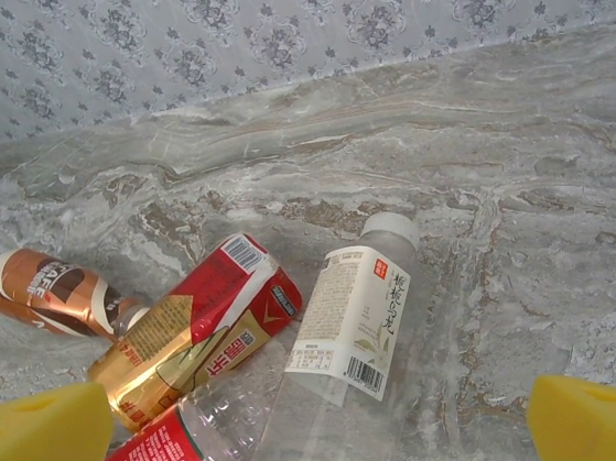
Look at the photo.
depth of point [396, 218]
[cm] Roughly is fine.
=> 29 centimetres
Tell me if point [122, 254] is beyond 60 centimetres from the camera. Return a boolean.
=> False
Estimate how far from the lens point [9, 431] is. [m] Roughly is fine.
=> 0.07 metres
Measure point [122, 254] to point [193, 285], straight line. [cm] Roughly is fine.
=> 17 centimetres
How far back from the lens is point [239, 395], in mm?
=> 276 millimetres
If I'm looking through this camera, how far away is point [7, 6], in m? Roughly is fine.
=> 0.49 metres
